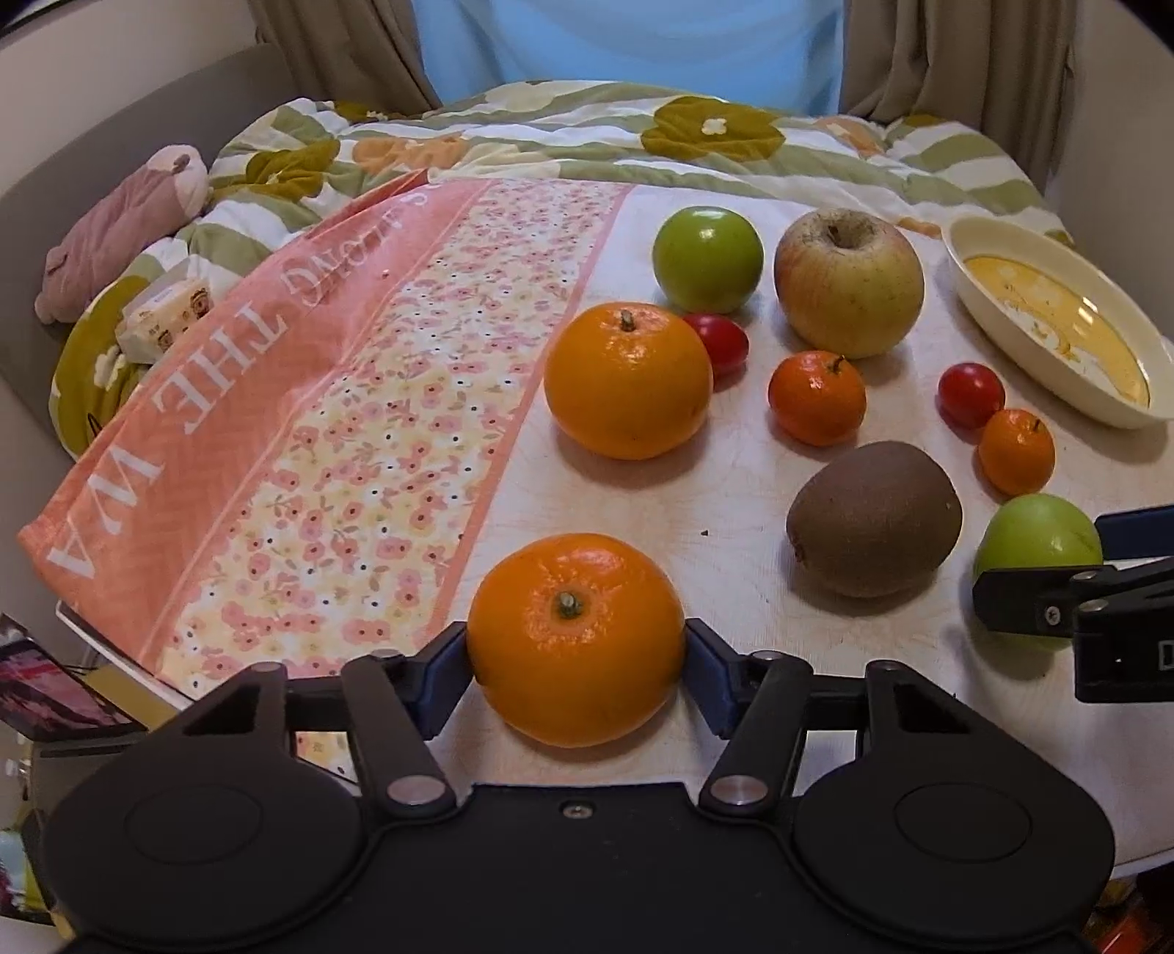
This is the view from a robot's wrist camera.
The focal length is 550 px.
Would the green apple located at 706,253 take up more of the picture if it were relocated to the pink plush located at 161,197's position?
no
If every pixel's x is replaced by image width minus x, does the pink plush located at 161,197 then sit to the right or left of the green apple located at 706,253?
right
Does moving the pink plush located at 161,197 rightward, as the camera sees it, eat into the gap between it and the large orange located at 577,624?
yes
